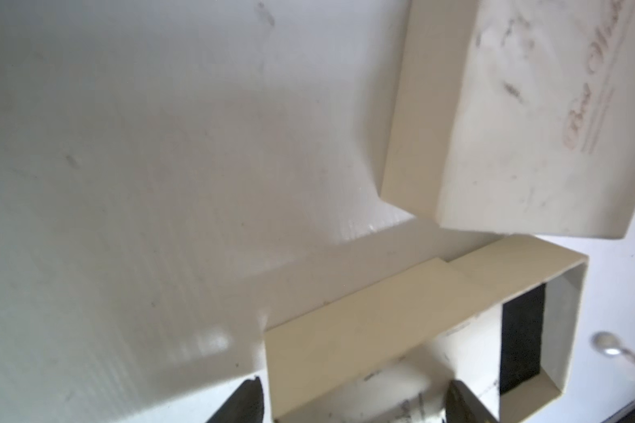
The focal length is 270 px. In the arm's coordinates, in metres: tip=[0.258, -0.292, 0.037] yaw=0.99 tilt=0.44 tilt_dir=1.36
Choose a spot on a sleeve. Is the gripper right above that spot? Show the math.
Sleeve: pixel (365, 319)
Where the gripper would land: (352, 393)
Offset right in the picture ~ 0.007 m
Offset up in the picture ~ 0.024 m
Picture right, in the arm's axes = (cos(yaw), sin(yaw)) = (cos(0.99), sin(0.99)) = (0.549, 0.836)
Picture up, in the arm's axes = (-sin(yaw), cos(yaw)) = (-0.836, 0.549)
Move = offset right * picture right + offset up * picture up = 0.007 * (0.549, 0.836) + 0.024 * (-0.836, 0.549) = (-0.016, 0.019) m
New position = tip + move = (0.258, -0.292) + (-0.016, 0.019) = (0.242, -0.273) m
Length of the move = sqrt((-0.016)**2 + 0.019**2) = 0.025 m
Lined up (within 0.02 m)? 0.025 >= 0.02, so no
